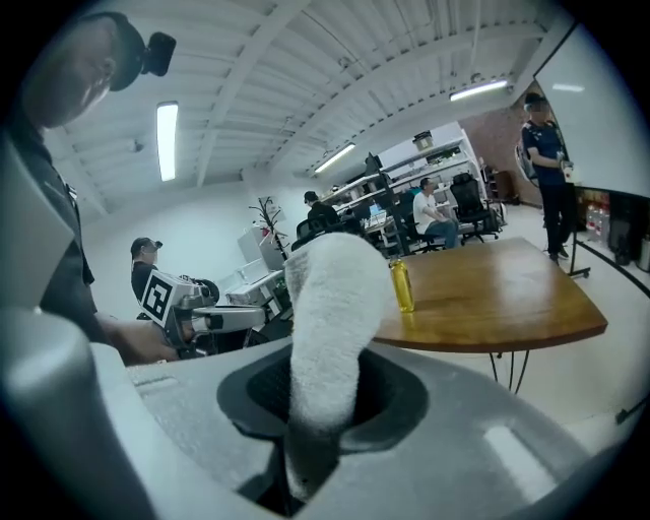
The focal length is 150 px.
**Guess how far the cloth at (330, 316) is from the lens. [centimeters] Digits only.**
7.0

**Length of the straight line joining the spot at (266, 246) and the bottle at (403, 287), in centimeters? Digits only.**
233.5

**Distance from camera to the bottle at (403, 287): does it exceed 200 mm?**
Yep.

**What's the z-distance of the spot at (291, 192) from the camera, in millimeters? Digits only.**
3530

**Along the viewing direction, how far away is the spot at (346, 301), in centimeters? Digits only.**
7.0

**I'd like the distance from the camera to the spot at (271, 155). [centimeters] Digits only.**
273.7

